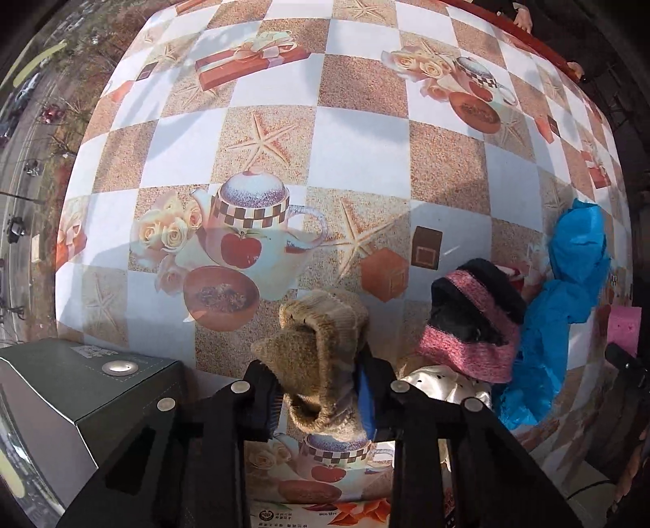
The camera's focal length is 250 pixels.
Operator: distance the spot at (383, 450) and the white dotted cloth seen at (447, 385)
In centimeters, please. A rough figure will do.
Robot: 8 centimeters
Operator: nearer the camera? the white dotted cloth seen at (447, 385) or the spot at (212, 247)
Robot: the white dotted cloth seen at (447, 385)
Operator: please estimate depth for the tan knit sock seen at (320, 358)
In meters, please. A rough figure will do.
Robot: 0.08 meters
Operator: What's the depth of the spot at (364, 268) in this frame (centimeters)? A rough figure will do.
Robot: 15 centimeters
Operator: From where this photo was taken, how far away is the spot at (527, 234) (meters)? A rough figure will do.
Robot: 0.14 meters
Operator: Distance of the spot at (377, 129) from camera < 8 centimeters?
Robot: no
